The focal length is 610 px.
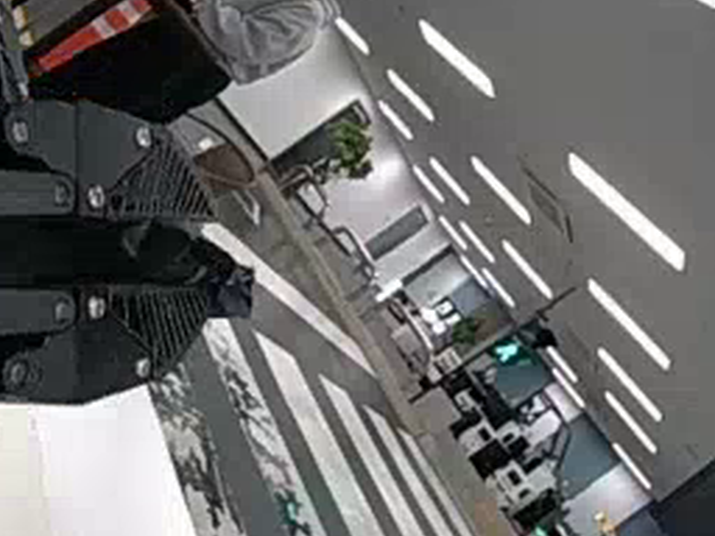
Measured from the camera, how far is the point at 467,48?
5263 mm

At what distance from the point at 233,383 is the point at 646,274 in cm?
365.2

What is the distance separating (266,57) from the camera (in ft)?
7.228

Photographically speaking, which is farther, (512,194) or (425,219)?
(425,219)

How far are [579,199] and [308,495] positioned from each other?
360.7cm

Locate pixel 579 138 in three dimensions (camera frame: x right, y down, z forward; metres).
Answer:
(1.672, -0.978, 4.407)

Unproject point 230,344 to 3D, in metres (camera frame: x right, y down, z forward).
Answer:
(-0.698, 0.426, 3.467)

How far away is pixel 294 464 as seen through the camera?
3.070 m

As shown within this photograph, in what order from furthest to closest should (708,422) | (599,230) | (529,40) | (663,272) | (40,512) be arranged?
1. (708,422)
2. (599,230)
3. (663,272)
4. (529,40)
5. (40,512)

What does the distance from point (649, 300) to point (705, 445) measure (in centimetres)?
258.6

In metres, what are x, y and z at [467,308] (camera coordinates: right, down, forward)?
(1.593, 0.575, 8.615)

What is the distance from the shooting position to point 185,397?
101.02 inches

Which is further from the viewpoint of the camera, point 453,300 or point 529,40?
point 453,300

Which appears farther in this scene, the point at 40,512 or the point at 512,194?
the point at 512,194

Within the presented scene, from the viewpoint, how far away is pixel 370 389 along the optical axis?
619.2cm

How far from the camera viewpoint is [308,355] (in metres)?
4.860

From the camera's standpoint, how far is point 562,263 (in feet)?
22.225

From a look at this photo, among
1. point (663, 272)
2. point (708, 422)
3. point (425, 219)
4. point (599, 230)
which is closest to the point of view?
point (663, 272)

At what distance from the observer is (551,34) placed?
379.6cm

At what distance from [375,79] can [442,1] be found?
317.0cm

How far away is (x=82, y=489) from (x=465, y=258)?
8379mm

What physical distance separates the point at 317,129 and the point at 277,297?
3577 millimetres

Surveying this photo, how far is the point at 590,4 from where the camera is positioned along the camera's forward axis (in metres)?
3.177
